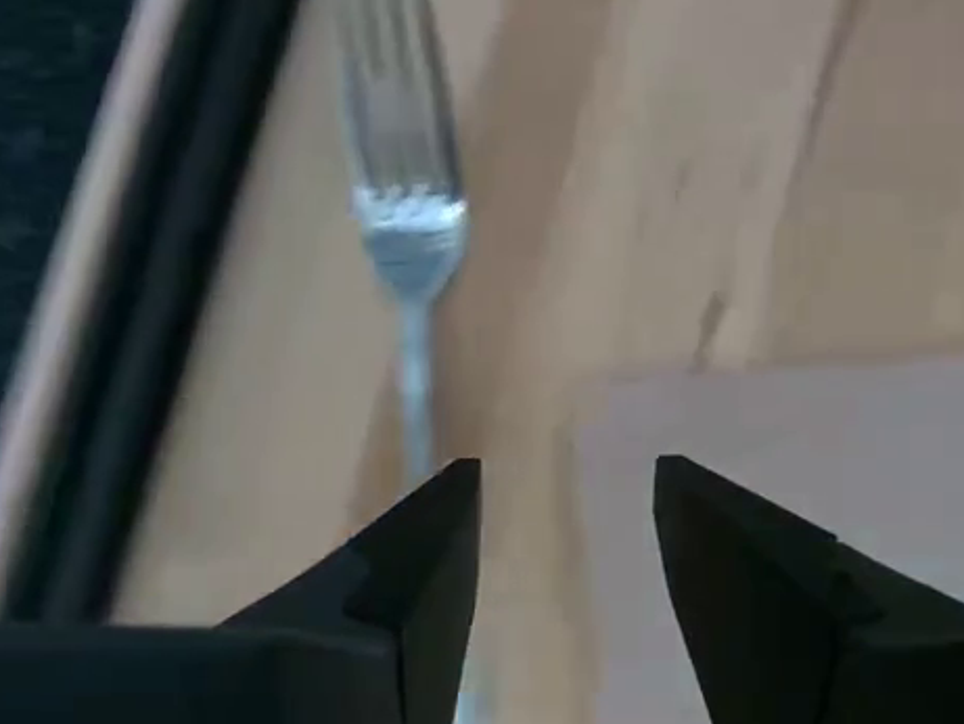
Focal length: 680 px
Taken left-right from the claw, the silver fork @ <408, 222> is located 0.04 m left.
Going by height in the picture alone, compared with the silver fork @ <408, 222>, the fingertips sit lower.
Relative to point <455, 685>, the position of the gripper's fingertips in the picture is higher.
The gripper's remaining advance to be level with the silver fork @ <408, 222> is 0.08 m.
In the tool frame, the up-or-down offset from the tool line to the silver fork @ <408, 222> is 0.03 m up.
